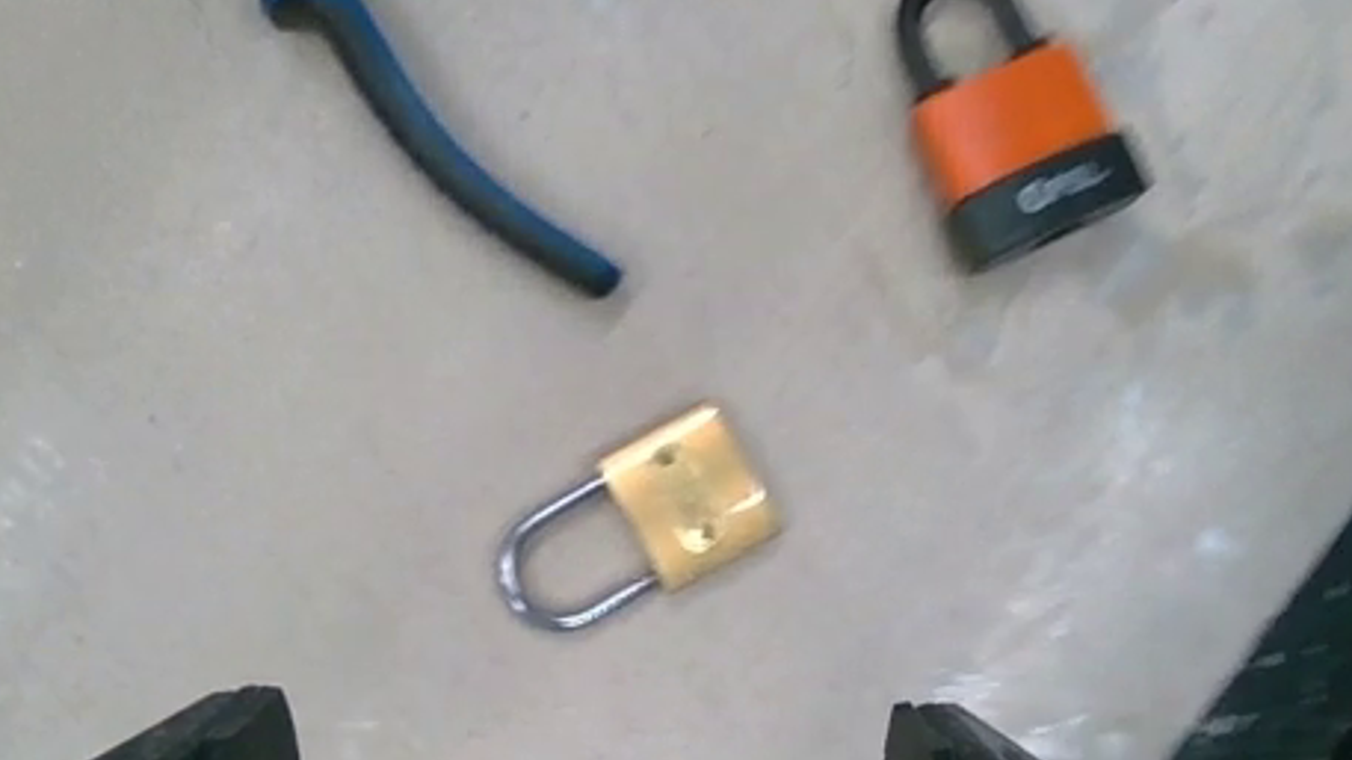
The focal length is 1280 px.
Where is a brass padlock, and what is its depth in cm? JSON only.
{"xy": [681, 483], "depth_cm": 30.1}
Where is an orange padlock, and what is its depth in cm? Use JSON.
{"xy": [1028, 158], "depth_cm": 29.5}
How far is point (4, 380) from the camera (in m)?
0.30
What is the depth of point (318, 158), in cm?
30.6
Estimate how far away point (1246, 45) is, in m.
0.32
